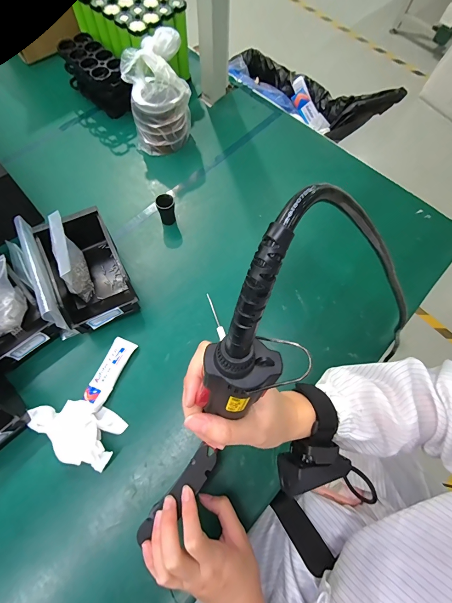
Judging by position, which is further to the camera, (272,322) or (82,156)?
(82,156)

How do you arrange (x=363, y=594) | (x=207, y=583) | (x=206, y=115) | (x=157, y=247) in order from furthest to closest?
(x=206, y=115) → (x=157, y=247) → (x=207, y=583) → (x=363, y=594)

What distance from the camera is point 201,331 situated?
48.4 centimetres

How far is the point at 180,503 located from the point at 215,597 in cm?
9.4

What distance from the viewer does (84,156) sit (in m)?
0.622

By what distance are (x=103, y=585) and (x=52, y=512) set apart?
0.360 feet

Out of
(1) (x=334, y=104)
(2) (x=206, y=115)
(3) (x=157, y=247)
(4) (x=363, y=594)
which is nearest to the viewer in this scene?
(4) (x=363, y=594)

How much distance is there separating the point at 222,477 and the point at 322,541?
136 millimetres

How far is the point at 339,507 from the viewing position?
379 mm

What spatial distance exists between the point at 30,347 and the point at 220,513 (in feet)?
1.125

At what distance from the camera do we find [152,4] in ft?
1.920

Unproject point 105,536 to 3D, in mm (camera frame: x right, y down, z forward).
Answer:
(-153, 300, 381)

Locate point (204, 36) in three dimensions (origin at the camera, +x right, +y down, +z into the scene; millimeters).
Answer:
(-41, -514, 578)

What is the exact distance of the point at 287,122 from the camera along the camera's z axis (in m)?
0.678

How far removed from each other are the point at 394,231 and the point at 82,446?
0.642 m

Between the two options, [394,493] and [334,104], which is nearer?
[394,493]

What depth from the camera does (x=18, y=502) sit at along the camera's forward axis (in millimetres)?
400

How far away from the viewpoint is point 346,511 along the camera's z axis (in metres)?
0.373

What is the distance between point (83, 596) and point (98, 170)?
2.215 feet

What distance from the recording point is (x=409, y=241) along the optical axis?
22.49 inches

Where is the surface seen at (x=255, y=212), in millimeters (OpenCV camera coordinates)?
(57, -173, 580)

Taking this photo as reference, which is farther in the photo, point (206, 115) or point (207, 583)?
point (206, 115)

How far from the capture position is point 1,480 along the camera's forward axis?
0.410 m
